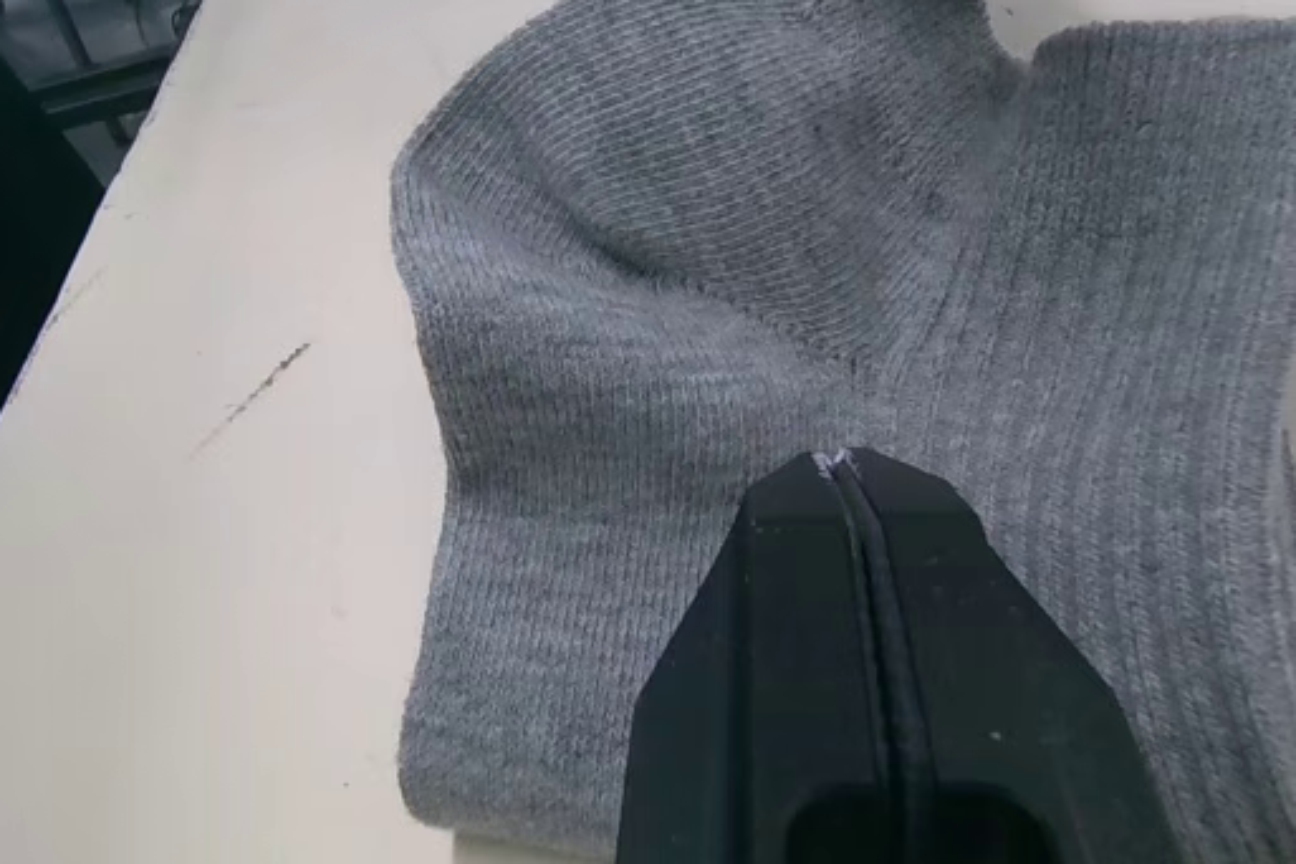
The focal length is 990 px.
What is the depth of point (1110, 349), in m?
0.110
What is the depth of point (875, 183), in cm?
13.3
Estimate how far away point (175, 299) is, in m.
0.154
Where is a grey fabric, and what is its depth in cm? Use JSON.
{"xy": [751, 213], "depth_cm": 12.6}
